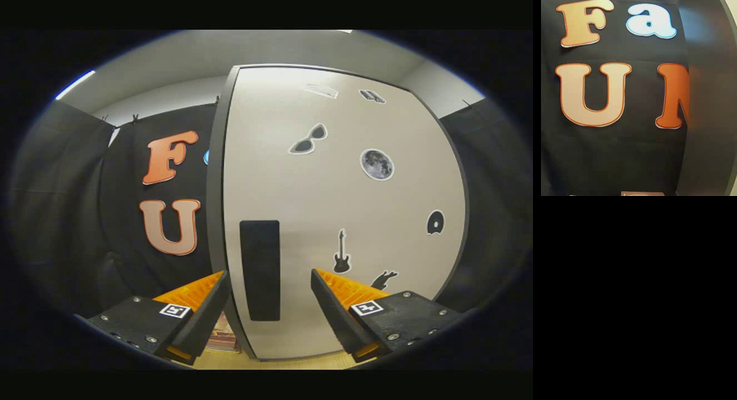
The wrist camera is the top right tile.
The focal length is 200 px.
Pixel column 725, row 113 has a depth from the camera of 46.0 cm.
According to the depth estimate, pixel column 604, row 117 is 87.0 cm from the camera.
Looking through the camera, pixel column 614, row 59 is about 90.2 cm away.
